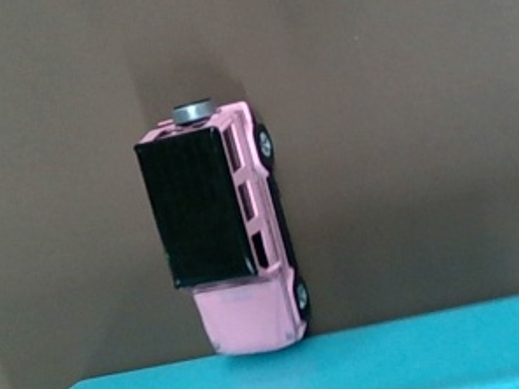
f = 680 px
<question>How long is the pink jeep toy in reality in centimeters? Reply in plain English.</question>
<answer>Probably 12.5 centimetres.</answer>
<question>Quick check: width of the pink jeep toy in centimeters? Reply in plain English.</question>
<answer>That'd be about 5.9 centimetres.</answer>
